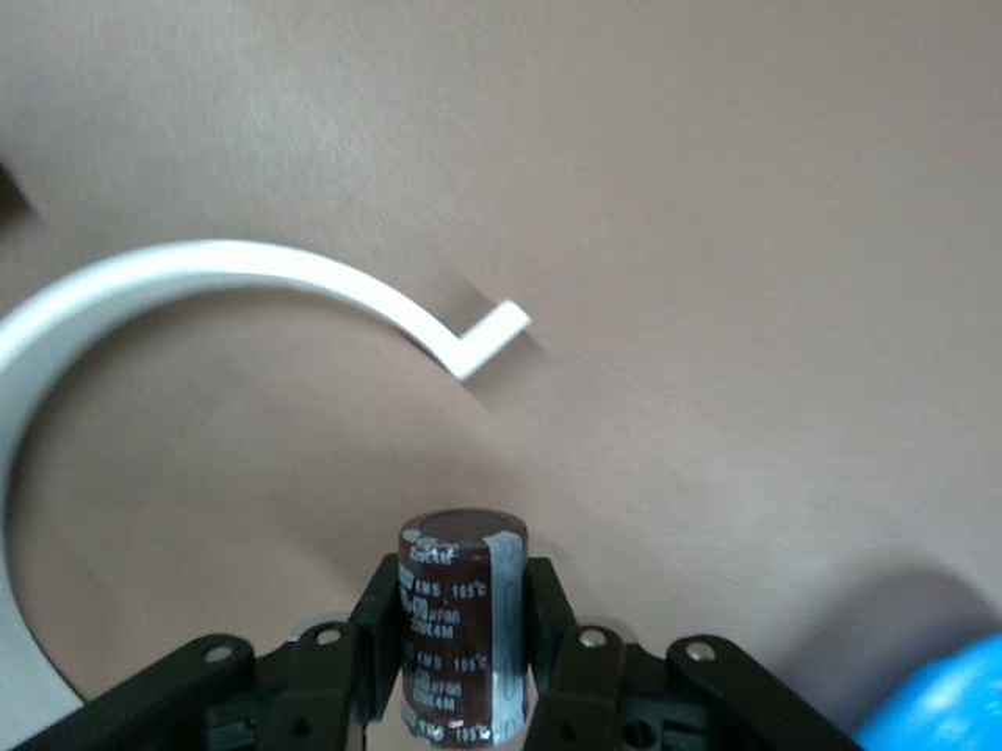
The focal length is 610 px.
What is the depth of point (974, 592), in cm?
19.7
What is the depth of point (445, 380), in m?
0.184
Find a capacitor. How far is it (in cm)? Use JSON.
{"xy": [464, 559], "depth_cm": 12.9}
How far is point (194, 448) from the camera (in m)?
0.180
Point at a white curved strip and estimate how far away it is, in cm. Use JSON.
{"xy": [47, 332], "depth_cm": 15.6}
